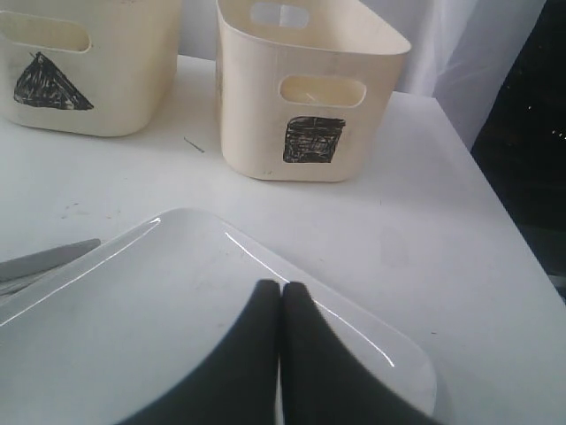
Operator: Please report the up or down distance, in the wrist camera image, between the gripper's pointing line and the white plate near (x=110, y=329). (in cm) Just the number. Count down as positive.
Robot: 10.0
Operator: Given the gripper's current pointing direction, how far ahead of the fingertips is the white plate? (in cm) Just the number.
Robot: 12.6
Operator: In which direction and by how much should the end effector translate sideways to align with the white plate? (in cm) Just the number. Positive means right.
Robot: -10.4
